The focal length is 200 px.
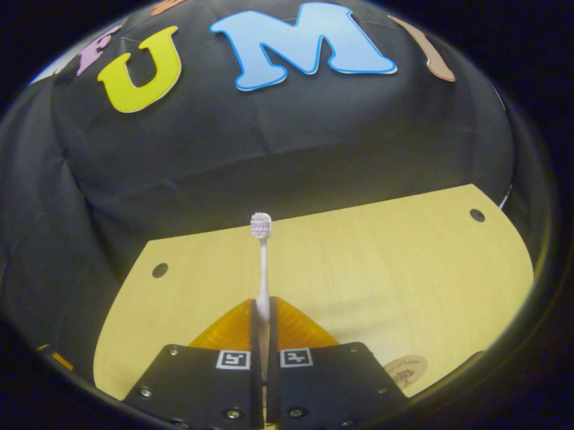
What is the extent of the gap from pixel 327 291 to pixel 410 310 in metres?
0.17

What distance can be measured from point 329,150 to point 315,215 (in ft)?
0.69

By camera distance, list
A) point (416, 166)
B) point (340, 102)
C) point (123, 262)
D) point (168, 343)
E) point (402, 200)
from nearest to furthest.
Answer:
point (168, 343) → point (340, 102) → point (416, 166) → point (402, 200) → point (123, 262)

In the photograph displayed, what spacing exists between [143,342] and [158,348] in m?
0.05

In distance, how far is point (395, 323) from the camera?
0.23 m

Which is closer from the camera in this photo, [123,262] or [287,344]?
[287,344]

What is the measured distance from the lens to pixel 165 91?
29.8 cm

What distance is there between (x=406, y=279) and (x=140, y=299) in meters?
0.62

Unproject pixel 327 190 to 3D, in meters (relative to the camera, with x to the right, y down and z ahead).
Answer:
(0.109, -0.074, 0.492)

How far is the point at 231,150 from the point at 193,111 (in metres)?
0.15

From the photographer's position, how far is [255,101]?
13.52 inches

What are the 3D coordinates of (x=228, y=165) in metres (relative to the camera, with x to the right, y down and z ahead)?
(-0.143, -0.142, 0.442)

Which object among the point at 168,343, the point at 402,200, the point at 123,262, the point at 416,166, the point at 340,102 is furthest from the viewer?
the point at 123,262

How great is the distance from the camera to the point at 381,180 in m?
0.47

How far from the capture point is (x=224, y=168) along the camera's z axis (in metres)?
0.45

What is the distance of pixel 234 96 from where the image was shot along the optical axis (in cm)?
33.2

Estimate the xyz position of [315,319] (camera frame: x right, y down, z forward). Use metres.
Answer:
(0.055, 0.199, 0.276)

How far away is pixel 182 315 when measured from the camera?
306mm

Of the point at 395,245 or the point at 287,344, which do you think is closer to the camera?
the point at 287,344

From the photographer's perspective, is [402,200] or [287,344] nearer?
[287,344]

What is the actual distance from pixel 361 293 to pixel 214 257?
1.185 feet

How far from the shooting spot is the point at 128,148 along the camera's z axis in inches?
14.96

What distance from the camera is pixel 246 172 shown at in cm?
45.8
